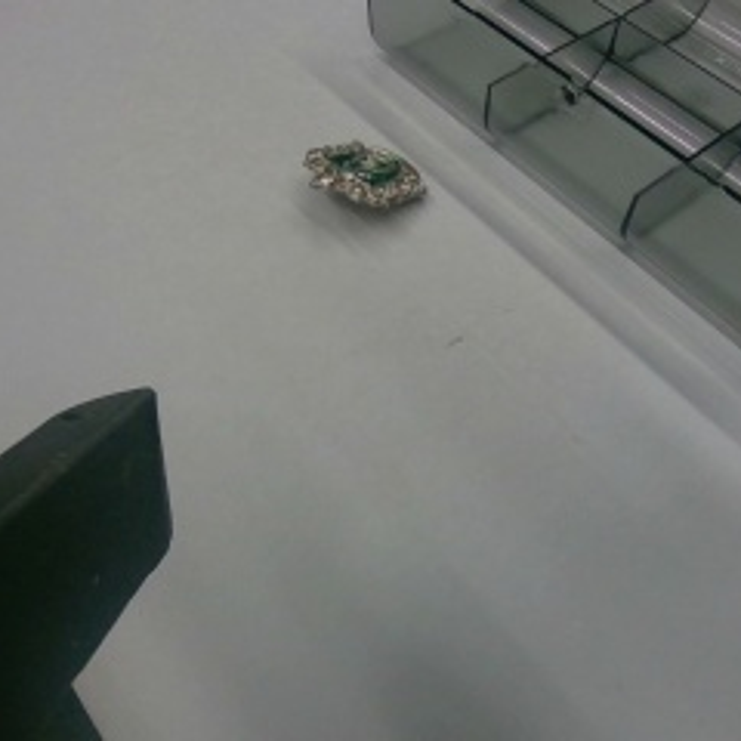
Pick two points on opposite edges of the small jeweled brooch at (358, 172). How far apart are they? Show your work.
Physical size ≈ 3.7 cm
Edge pixels: (308, 158), (424, 191)
Apparent size = √((424 - 308)² + (191 - 158)²) = 121 px
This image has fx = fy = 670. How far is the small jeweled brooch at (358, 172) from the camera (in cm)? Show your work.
Depth = focal length × physical size / apparent size = 670 × 3.7 / 121 = 20.5 cm
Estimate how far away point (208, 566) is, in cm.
15.3
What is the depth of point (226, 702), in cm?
14.0
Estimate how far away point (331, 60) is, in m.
0.249
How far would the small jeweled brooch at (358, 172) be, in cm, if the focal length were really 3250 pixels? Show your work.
Depth = focal length × physical size / apparent size = 3250 × 3.7 / 121 = 99.4 cm
